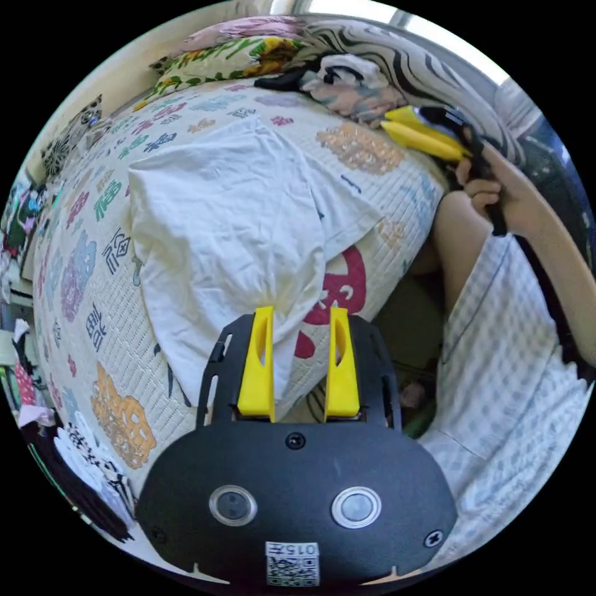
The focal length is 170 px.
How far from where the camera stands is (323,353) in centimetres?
22.2

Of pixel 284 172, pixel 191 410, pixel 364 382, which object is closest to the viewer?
pixel 364 382

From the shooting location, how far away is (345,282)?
22.4 cm

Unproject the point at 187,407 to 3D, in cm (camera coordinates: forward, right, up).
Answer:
(17.0, -14.4, -13.1)

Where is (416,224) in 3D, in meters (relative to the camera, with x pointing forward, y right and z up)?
(0.264, 0.217, 0.150)

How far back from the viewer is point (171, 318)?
17.8cm

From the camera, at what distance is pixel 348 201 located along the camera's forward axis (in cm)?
22.1

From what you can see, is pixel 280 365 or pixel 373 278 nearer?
pixel 280 365

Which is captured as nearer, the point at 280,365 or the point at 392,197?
the point at 280,365

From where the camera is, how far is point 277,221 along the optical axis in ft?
0.675

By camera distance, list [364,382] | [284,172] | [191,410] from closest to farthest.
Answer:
[364,382] < [191,410] < [284,172]

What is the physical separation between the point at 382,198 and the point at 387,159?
0.501ft

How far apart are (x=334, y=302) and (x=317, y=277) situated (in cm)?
4.0

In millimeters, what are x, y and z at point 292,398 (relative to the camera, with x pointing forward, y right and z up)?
(212, -11, -125)

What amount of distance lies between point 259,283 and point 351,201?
177 mm

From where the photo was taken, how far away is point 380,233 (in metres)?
0.238

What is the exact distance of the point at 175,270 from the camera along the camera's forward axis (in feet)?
0.612

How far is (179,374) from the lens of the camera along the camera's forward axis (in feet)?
0.564

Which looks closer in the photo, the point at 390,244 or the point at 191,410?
the point at 191,410

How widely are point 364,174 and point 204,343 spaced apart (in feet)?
1.185

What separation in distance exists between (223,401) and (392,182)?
397 millimetres

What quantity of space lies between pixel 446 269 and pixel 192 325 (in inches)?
17.38

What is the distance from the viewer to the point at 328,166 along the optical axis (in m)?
0.233
